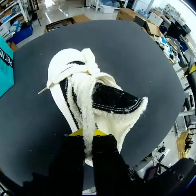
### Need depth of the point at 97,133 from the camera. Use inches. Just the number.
4.0

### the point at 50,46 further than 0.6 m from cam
Nope.

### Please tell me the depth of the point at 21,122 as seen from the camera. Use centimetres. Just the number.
19.0

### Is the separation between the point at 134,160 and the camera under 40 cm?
Yep.

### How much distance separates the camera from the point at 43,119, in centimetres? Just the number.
20.9

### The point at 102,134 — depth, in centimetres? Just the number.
10.0

